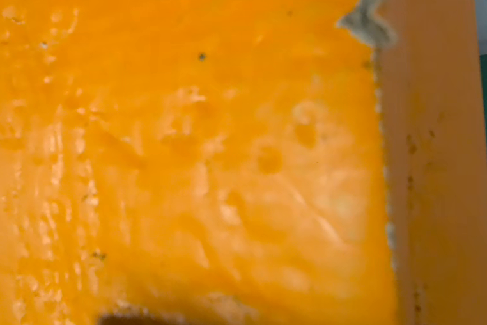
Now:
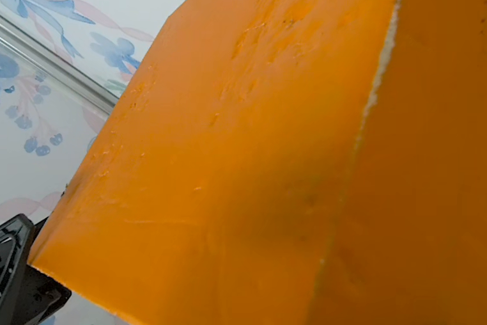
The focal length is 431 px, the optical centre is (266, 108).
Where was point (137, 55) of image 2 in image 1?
hidden
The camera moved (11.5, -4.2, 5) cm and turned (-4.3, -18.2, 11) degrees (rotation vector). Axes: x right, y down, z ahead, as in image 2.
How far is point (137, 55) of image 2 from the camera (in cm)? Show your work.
In image 1: hidden, so can't triangulate
Estimated depth ≈ 67.8 cm
